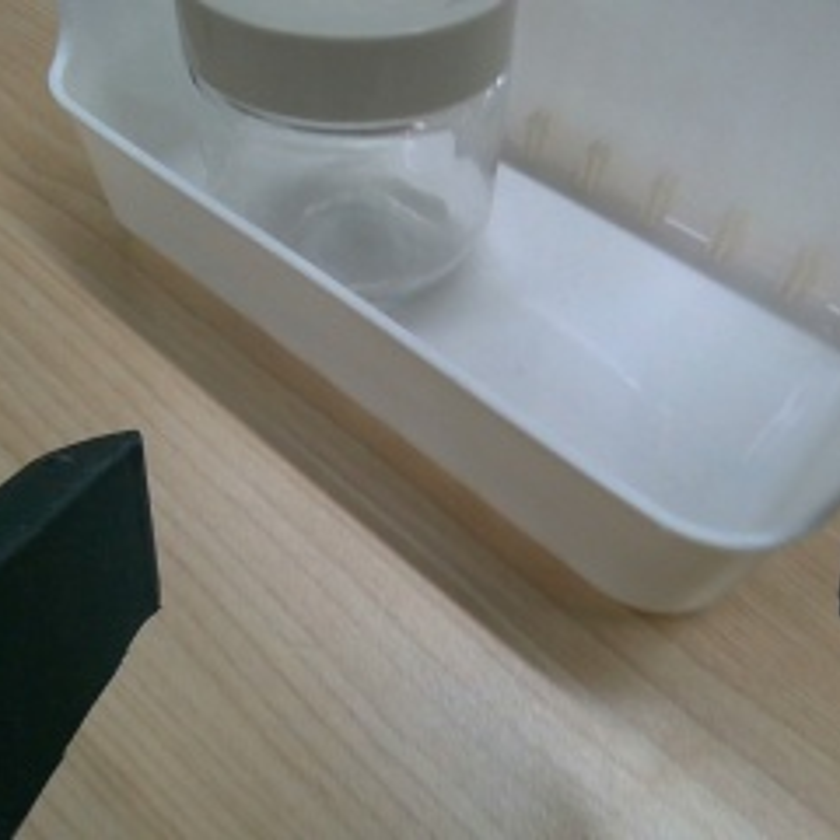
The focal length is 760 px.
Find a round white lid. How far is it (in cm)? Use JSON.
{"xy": [309, 61], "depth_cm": 15.0}
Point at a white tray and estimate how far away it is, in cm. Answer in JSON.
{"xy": [803, 173], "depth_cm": 21.3}
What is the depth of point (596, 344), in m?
0.220
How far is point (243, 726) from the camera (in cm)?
15.5
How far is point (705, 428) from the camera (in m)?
0.204
